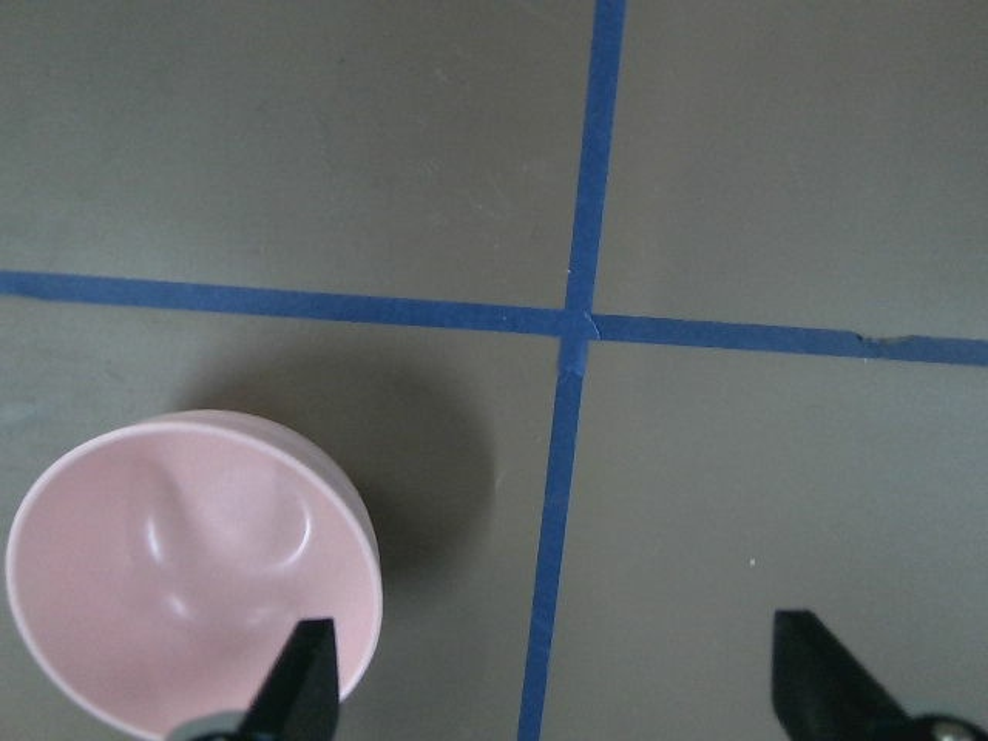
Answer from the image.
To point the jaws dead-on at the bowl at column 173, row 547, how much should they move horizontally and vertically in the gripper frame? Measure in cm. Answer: 14.0 centimeters to the left and 2.3 centimeters down
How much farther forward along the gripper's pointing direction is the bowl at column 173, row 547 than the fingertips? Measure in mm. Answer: 117 millimeters
